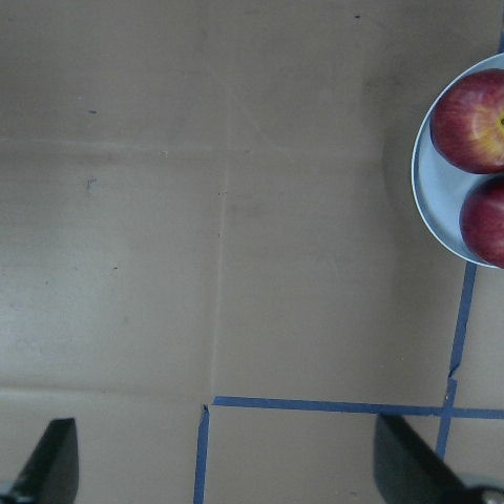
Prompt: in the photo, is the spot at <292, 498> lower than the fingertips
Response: Yes

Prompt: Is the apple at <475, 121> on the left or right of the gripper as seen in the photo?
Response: Right

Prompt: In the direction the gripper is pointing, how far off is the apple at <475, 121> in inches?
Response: ~8.4 in

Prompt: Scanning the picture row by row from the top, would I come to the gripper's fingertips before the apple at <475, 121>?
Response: No

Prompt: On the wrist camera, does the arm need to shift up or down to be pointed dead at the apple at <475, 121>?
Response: Up

